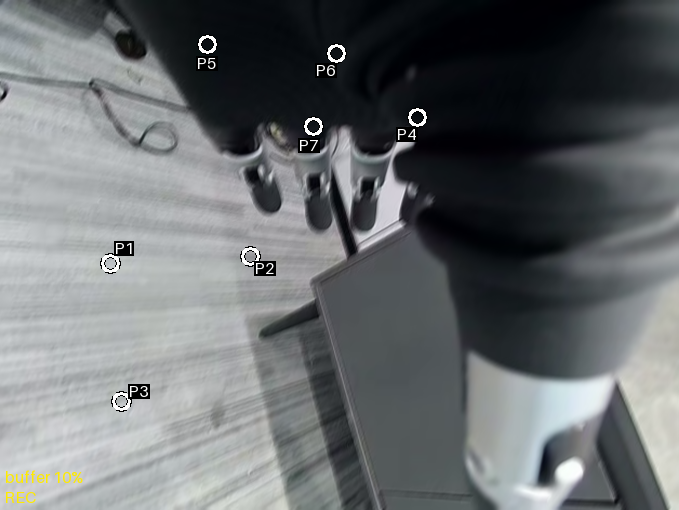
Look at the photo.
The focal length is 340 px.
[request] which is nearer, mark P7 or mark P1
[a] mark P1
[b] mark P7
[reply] [b]
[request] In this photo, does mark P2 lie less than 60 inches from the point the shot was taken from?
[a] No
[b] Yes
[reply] [b]
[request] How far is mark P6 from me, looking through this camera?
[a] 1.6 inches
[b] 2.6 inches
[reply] [b]
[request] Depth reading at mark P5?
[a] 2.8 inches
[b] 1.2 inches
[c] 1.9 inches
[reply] [a]
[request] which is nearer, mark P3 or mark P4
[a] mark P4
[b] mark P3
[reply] [a]
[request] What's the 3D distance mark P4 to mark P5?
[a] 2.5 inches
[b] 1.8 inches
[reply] [b]
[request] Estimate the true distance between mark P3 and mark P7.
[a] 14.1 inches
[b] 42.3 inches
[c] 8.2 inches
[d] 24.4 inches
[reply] [d]
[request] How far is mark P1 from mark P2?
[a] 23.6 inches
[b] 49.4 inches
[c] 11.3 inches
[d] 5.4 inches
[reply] [c]
